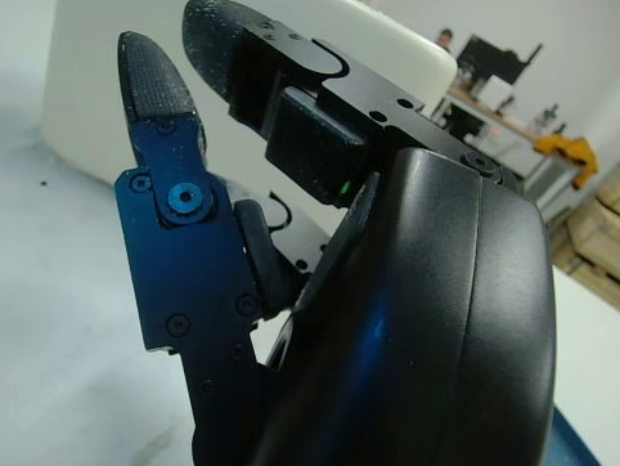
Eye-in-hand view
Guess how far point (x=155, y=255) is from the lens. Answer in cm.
It's about 7.1 centimetres away.
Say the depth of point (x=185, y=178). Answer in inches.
Point (x=185, y=178) sits about 3.0 inches away.
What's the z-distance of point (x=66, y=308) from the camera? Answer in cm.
Approximately 18.5 centimetres.
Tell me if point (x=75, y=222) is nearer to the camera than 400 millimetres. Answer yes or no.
yes
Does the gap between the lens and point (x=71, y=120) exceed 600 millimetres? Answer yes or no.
no
